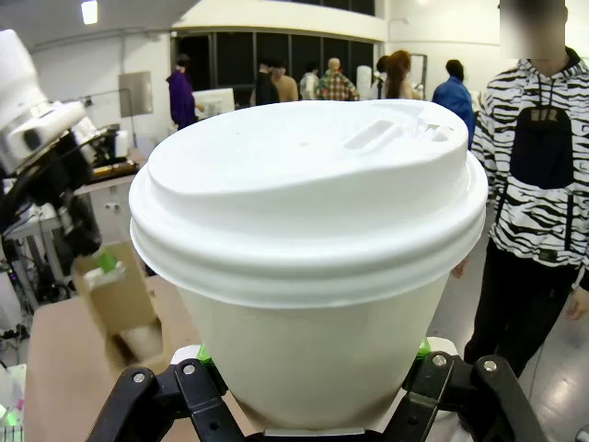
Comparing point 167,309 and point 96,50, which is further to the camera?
point 96,50

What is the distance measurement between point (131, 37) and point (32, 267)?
491.6 cm

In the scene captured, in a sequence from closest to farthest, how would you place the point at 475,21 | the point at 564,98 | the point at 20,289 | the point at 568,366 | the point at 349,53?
the point at 564,98 → the point at 568,366 → the point at 20,289 → the point at 475,21 → the point at 349,53

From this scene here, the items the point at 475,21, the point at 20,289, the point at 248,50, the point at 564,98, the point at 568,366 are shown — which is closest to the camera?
the point at 564,98

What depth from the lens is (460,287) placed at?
231.9cm

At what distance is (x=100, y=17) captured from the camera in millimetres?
3720

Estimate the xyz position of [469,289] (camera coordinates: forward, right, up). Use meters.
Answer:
(2.288, 1.335, -0.456)

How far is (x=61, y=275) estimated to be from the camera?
1.743 m

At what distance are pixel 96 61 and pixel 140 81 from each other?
3.187 ft

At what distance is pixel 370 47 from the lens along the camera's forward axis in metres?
6.826

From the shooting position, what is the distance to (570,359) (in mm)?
1498

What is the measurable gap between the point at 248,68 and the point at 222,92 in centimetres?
163.9

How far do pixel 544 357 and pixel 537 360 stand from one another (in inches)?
2.77

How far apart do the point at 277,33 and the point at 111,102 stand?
3.456m

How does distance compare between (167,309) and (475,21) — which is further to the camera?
(475,21)

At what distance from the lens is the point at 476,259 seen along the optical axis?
2.660m

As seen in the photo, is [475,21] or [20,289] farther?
[475,21]

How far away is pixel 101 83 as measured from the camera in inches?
194.14

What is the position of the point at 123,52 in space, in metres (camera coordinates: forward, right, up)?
(4.917, -3.107, 3.209)

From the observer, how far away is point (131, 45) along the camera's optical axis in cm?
493.1

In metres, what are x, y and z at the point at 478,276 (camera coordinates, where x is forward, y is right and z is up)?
(2.434, 1.496, -0.383)

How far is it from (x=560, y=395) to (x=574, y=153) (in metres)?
1.561

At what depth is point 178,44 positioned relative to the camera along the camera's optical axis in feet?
17.318
